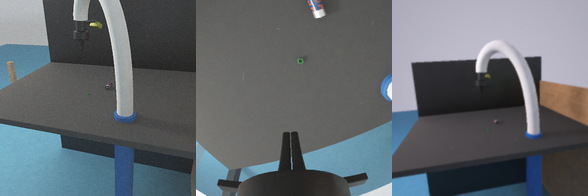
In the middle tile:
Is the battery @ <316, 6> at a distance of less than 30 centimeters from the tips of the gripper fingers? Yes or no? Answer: Yes
